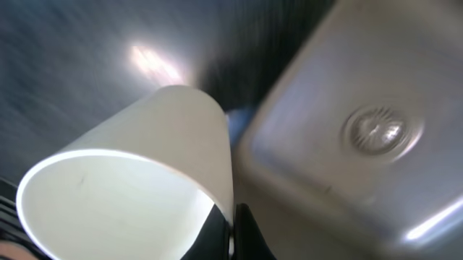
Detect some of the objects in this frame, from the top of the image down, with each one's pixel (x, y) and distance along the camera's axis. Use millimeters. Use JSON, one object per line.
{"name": "metal sink drain", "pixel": [377, 131], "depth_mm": 195}
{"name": "stainless steel sink", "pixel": [362, 134], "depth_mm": 197}

